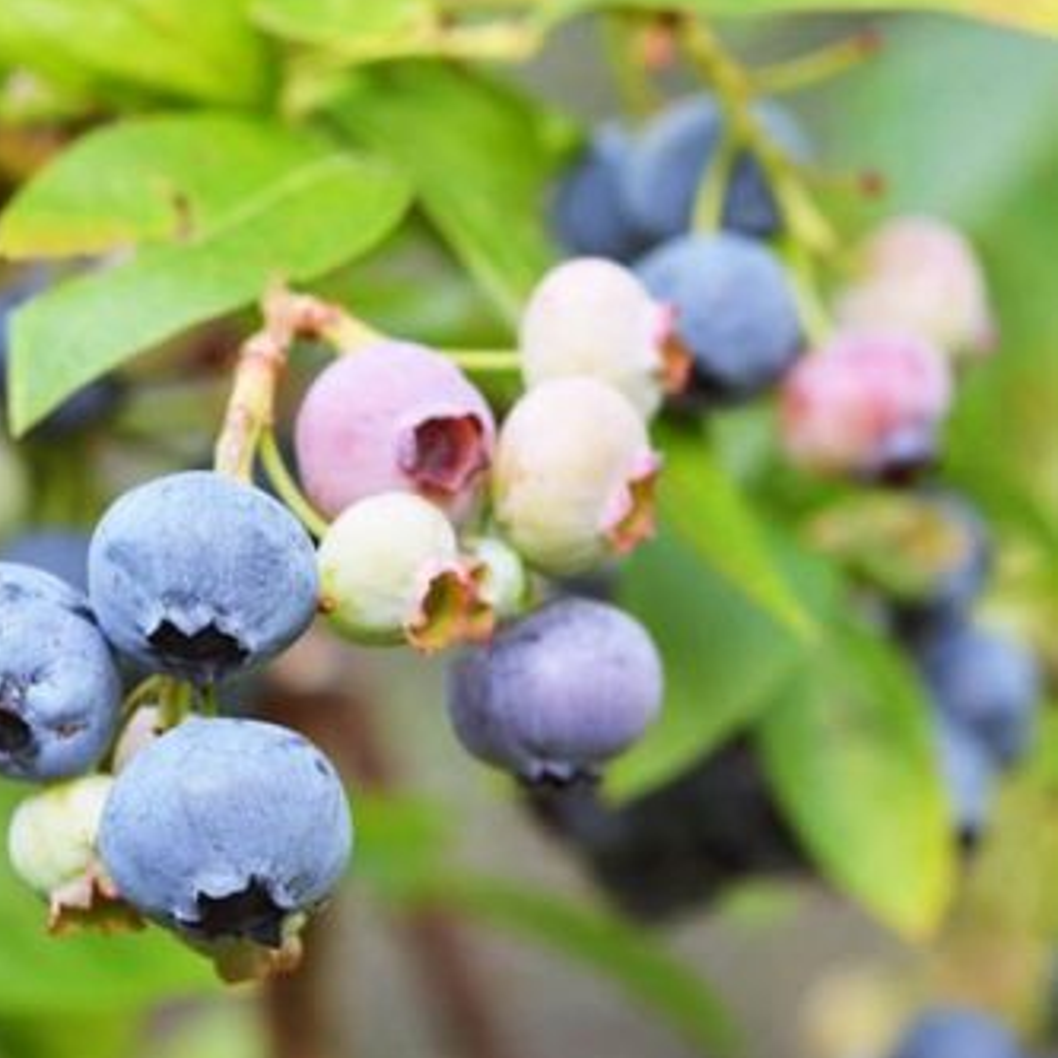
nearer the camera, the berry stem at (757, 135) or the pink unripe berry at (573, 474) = pink unripe berry
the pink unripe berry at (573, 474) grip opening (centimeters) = 1.3
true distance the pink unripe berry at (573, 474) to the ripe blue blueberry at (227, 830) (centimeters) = 3.7
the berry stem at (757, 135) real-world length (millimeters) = 21
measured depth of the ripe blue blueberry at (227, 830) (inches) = 9.1
